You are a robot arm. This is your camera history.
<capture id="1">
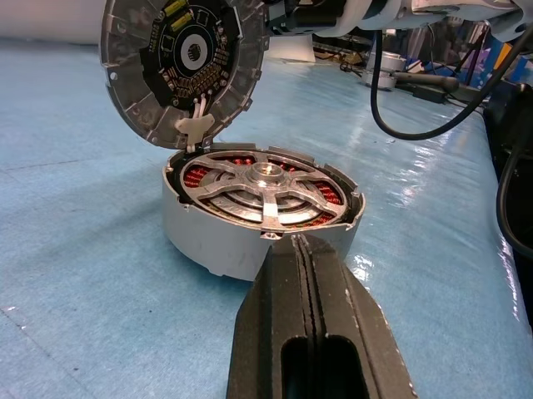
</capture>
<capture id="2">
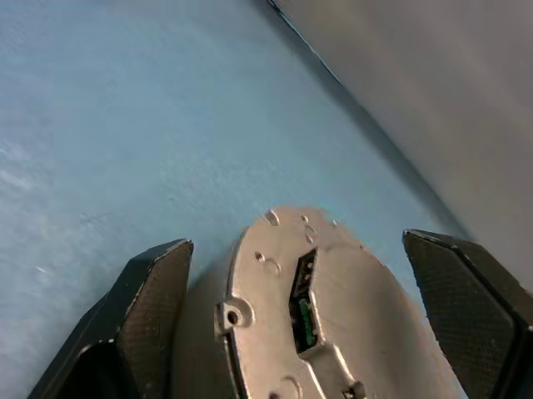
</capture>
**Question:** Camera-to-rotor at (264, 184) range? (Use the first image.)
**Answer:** About 5.6 in

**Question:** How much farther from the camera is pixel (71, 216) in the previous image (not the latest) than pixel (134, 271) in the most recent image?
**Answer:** 3.1 in

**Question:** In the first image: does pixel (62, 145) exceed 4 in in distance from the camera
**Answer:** Yes

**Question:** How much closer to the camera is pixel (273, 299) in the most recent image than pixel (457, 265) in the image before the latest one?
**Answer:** 4.1 in

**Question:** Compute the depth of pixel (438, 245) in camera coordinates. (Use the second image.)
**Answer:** About 3.4 in

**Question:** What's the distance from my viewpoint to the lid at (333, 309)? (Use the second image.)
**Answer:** About 3.5 in

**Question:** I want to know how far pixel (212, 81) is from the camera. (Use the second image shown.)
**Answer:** About 8.8 in

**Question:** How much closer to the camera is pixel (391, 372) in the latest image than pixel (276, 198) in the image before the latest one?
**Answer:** 2.1 in

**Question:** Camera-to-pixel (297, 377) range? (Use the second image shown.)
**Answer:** About 2.9 in

